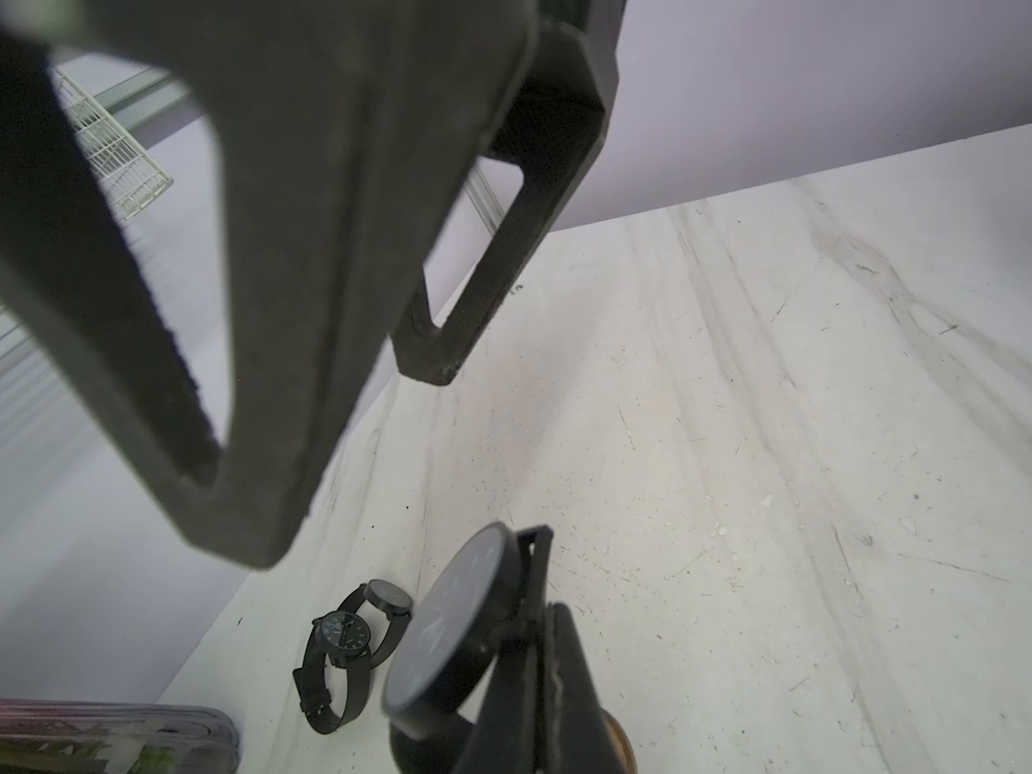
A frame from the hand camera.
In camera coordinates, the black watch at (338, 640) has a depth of 32.8 centimeters.
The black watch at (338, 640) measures 5.3 centimeters across.
